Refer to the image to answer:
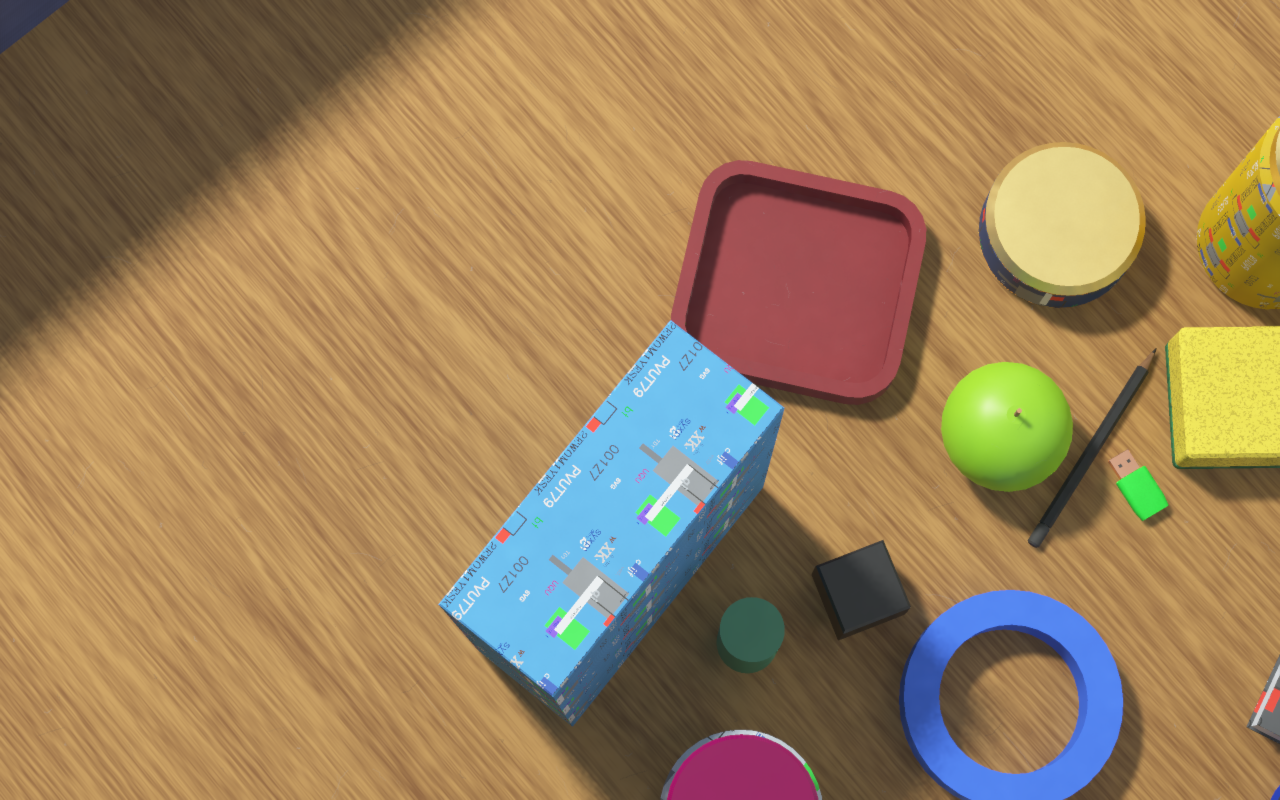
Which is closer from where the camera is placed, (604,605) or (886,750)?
(604,605)

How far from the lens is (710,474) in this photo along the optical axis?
0.960 metres

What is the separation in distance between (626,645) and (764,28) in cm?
36.3

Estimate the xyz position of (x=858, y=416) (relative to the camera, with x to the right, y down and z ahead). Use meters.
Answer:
(0.117, 0.009, 1.178)

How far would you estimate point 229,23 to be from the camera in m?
1.227

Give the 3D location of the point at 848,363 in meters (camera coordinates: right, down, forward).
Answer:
(0.112, -0.020, 1.180)

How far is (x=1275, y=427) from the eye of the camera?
1138 mm

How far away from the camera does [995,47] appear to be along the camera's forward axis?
122.0 cm

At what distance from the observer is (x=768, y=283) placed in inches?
46.86

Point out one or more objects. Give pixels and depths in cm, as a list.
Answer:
- can [1061, 224]: 116.2 cm
- cylinder [750, 635]: 108.8 cm

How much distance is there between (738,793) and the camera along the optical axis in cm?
99.6

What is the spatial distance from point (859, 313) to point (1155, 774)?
0.287 meters

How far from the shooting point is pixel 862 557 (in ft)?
3.687

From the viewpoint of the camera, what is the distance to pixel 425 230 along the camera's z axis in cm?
120.1

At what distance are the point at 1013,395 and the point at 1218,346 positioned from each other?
0.120 metres

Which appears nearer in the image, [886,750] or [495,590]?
[495,590]

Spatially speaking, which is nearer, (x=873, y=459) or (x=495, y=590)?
(x=495, y=590)

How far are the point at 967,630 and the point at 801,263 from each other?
0.717ft
